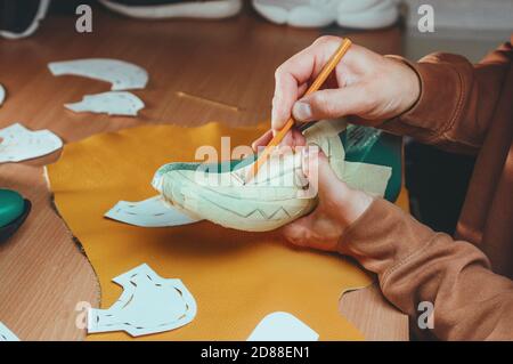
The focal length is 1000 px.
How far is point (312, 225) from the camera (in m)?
1.076
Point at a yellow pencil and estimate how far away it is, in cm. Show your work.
Pixel: (291, 120)
Opposite edges: (245, 182), (349, 40)
Apparent size = sqrt((349 - 245)^2 + (182 - 40)^2) = 176 px
True size ≈ 20.1 cm
Depth = focal length * true size / apparent size = 1000 * 20.1 / 176 = 114.2 cm
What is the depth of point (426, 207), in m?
1.562
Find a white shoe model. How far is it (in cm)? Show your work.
Pixel: (282, 179)
Opposite edges: (168, 202), (400, 154)
Apparent size = sqrt((400 - 168)^2 + (202 - 154)^2) = 237 px
True size ≈ 25.2 cm
Depth = focal length * true size / apparent size = 1000 * 25.2 / 237 = 106.3 cm
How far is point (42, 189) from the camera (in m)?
1.179
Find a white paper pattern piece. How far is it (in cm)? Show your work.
Pixel: (145, 305)
Opposite edges: (88, 317), (192, 296)
Apparent size = sqrt((192 - 88)^2 + (317 - 296)^2) = 106 px
True size ≈ 10.6 cm
Depth = focal length * true size / apparent size = 1000 * 10.6 / 106 = 100.0 cm
